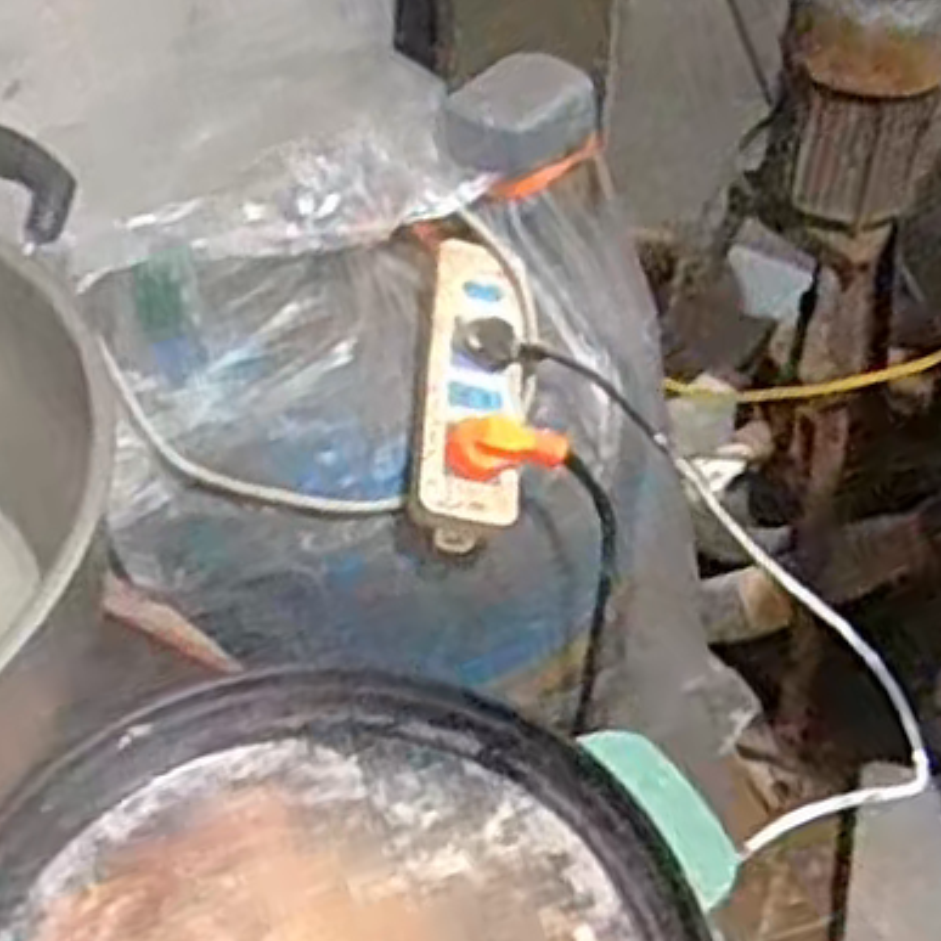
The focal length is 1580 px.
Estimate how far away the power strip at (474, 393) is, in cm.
87.5
